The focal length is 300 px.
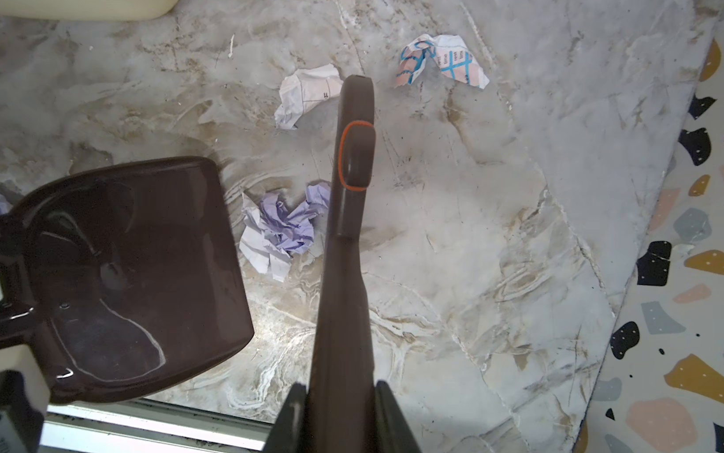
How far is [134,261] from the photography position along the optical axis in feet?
0.669

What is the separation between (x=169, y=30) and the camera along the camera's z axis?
0.239m

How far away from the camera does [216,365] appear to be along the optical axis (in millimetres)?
270

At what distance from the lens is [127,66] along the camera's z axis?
23.3 cm

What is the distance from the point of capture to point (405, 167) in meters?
0.298

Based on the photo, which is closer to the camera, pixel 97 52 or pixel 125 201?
pixel 125 201

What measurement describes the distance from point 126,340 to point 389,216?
0.236 meters

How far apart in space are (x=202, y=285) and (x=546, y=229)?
349mm

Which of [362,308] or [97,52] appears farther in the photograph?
[97,52]

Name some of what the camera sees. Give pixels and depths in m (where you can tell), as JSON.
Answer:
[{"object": "brown brush", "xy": [350, 158]}, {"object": "lilac paper scrap", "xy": [285, 227], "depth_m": 0.274}, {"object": "white scrap", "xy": [307, 94], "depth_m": 0.245}, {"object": "blue-and-pink printed scrap", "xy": [439, 60], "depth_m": 0.292}]

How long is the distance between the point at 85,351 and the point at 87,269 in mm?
54

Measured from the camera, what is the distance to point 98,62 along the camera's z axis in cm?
22.8

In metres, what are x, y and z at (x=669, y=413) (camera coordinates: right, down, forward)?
(0.348, 0.200, 0.365)

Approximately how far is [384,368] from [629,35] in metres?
0.423

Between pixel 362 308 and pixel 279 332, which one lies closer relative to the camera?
pixel 362 308

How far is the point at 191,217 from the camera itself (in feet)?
0.751

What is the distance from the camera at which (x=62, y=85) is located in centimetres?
22.3

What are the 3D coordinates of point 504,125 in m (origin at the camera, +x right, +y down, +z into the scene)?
(0.145, -0.097, 0.319)
